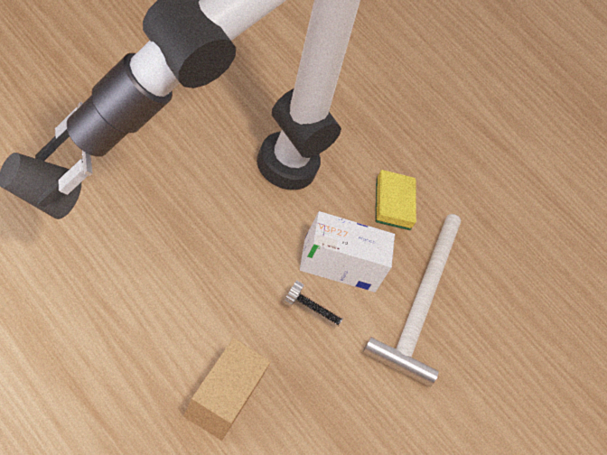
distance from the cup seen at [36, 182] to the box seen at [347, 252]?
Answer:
Just about 1.5 feet.
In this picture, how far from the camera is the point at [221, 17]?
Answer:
Close to 3.8 feet.
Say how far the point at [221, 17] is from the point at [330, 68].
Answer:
I get 1.0 feet.
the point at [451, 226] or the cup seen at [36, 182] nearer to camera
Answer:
The cup seen at [36, 182] is in front.
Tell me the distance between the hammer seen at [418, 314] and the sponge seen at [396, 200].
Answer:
They're about 0.7 feet apart.
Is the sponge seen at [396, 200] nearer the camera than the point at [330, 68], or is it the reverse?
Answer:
It's the point at [330, 68].
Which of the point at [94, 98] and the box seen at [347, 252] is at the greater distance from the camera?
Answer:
The box seen at [347, 252] is further.
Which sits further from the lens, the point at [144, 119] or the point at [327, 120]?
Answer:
The point at [327, 120] is the more distant one.
